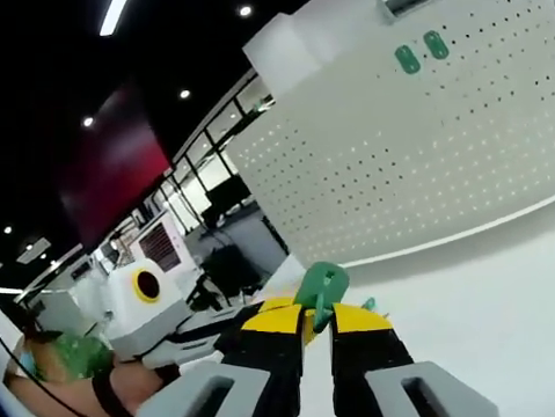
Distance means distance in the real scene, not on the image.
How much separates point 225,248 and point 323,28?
2.763 meters

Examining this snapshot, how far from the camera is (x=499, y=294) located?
7.97 inches

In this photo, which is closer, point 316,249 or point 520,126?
point 520,126

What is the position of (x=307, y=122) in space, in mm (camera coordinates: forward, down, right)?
(409, -151, 50)

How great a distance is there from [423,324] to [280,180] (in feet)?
1.239

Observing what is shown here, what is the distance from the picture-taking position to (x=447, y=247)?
14.03 inches

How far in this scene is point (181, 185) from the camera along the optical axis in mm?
5751

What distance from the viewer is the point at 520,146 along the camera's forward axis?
221 mm

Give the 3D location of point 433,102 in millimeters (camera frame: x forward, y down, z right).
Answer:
(278, -154, 223)

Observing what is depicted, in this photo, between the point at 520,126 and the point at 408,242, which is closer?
the point at 520,126

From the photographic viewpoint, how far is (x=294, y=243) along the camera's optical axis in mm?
582

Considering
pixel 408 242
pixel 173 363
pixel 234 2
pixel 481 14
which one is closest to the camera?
pixel 173 363

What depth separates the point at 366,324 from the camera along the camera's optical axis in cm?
8.2

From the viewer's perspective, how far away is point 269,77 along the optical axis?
2.678 meters

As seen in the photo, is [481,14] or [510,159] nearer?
[481,14]

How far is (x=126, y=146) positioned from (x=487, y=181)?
88.1cm

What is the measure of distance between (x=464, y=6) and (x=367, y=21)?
255.3cm

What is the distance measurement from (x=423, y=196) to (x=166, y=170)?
2.067ft

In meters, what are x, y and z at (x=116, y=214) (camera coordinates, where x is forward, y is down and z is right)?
(0.699, 0.031, -0.548)

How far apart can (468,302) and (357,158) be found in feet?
0.960

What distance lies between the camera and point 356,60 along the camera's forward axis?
30.9 cm

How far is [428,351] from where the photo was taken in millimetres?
223

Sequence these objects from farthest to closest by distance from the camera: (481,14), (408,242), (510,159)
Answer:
1. (408,242)
2. (510,159)
3. (481,14)
